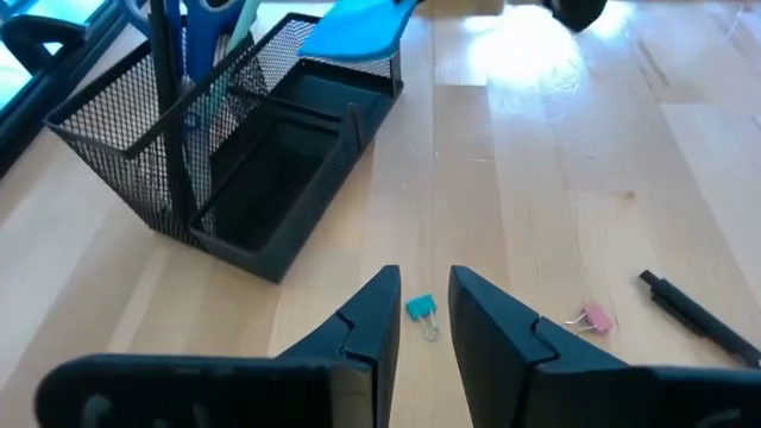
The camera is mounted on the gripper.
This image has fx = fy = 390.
(1) Looking at this frame, how far are the fingertips from the teal binder clip near <422, 310> (centimetres)? Roughly is fine.
Solution: 12
